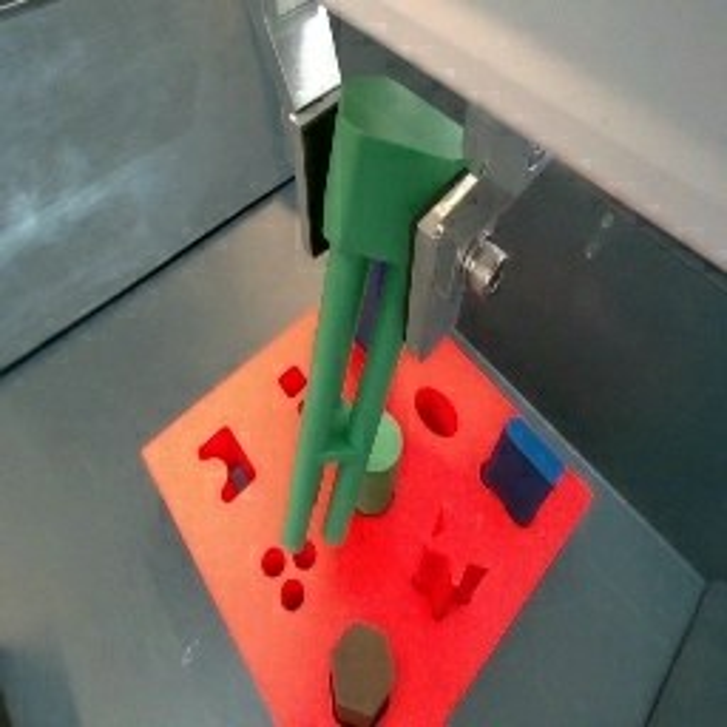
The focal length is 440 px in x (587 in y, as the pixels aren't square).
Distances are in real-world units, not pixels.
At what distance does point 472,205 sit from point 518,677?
0.934 ft

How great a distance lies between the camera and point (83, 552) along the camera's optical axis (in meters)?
0.333

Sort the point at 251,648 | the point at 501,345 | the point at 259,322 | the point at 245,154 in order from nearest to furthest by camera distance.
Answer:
the point at 251,648, the point at 501,345, the point at 259,322, the point at 245,154

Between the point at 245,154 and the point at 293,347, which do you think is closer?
the point at 293,347

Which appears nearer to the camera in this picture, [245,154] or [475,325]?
[475,325]

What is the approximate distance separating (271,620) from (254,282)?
0.268 metres

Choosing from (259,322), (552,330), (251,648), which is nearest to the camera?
(251,648)

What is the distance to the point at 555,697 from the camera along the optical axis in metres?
0.298

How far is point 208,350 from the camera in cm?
41.9

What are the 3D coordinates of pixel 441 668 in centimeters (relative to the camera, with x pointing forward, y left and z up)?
(26.0, -5.1, -13.5)

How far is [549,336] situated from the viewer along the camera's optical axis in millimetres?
372

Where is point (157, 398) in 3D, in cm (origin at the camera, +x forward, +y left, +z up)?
(39.4, 17.6, -2.4)

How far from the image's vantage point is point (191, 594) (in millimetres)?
321

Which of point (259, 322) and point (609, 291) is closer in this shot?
point (609, 291)

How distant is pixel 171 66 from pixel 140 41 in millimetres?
33

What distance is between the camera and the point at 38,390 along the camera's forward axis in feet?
1.294

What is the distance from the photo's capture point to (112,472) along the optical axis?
36.2 centimetres

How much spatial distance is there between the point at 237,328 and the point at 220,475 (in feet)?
0.492

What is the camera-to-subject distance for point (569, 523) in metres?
0.301

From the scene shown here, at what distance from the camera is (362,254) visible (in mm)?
133

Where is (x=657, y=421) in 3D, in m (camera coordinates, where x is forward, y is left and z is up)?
(0.329, -0.227, -0.033)

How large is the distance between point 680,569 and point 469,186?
354 mm

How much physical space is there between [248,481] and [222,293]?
166mm
